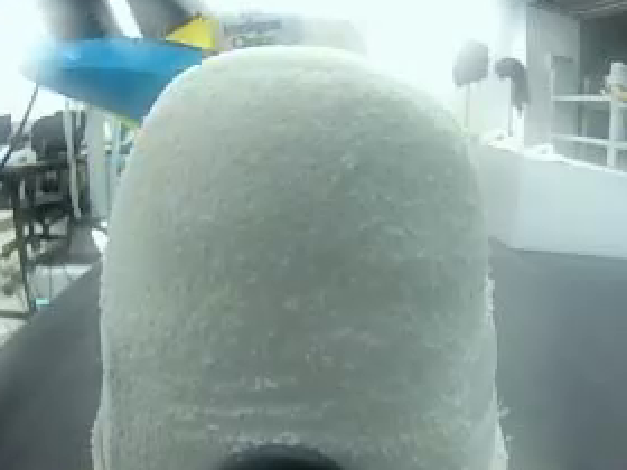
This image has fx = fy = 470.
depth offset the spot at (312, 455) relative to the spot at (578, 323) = -22 cm
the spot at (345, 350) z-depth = 7 cm
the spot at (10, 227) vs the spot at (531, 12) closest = the spot at (10, 227)
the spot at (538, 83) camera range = 464 cm
